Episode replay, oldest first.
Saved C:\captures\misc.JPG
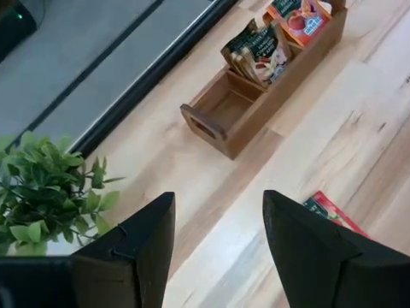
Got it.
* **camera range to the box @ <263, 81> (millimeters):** 350
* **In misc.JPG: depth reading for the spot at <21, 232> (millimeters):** 252
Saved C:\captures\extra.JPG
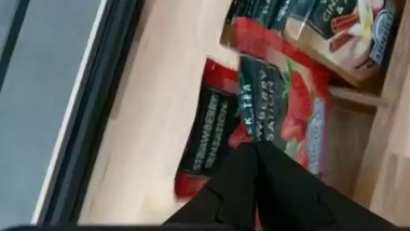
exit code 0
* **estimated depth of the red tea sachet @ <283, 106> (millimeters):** 127
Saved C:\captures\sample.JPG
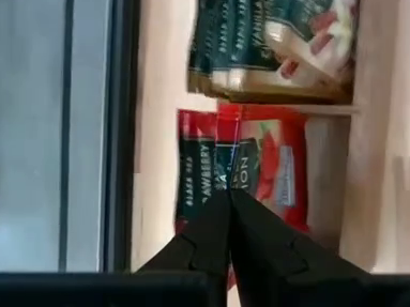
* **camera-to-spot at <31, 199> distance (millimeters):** 2079
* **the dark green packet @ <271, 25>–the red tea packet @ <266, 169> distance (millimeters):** 64
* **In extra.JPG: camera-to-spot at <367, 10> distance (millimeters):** 150
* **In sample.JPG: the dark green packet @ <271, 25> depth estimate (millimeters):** 139
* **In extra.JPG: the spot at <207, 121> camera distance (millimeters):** 160
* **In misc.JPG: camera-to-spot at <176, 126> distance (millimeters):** 410
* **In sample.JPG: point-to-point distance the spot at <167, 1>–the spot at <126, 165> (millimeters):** 138
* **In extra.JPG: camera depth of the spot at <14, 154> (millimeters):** 1613
